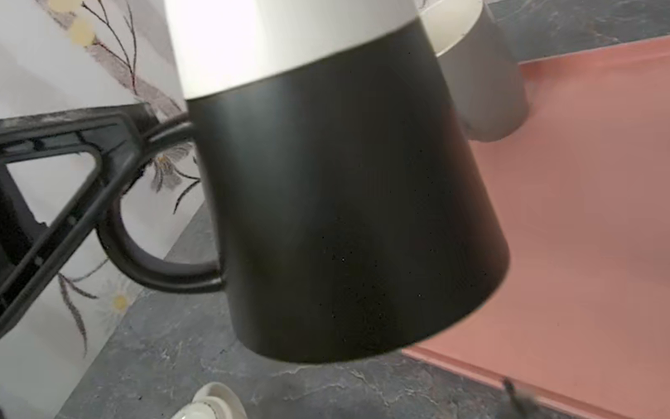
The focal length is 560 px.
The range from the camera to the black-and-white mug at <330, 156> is fourteen centimetres.
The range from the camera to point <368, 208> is fourteen centimetres.
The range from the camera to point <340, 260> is fourteen centimetres.
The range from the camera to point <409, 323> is fifteen centimetres.
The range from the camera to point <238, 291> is sixteen centimetres.
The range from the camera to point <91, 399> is sixty-six centimetres.
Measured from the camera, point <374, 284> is fourteen centimetres away.
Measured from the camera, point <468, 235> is fifteen centimetres away.
